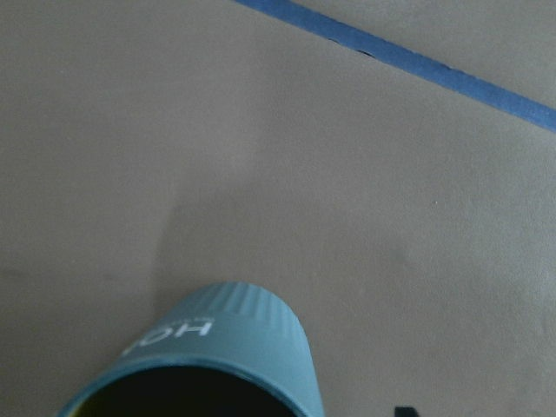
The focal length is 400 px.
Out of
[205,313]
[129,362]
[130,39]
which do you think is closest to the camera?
[129,362]

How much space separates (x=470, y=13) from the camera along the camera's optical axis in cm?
19.6

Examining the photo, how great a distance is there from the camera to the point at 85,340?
20.3 centimetres

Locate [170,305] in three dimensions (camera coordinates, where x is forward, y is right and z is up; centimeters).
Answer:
(20.2, -5.5, -4.9)

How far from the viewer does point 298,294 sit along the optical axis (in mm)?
202

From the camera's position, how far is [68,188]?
19.9cm

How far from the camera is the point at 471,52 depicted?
0.646ft

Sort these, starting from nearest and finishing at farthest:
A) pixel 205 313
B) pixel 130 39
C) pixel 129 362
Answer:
pixel 129 362, pixel 205 313, pixel 130 39

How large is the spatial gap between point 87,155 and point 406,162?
15.8cm

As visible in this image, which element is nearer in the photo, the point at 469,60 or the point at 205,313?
the point at 205,313

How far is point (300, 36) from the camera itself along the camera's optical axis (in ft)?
0.644

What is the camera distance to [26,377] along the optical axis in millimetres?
203

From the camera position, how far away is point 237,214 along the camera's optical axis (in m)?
0.200

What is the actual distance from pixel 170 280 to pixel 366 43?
0.152 metres

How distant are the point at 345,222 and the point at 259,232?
4.3 cm

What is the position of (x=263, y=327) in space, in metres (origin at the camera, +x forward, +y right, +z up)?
(0.146, -0.006, -0.044)

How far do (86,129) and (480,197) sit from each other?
0.198 meters

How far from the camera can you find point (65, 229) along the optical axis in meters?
0.200

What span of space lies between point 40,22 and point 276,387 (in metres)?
0.201

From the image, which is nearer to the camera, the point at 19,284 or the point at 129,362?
the point at 129,362

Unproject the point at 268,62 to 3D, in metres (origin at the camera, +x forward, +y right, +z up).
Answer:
(0.197, -0.005, 0.071)

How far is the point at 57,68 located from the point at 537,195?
24.5 centimetres

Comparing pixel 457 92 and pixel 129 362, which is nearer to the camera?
pixel 129 362
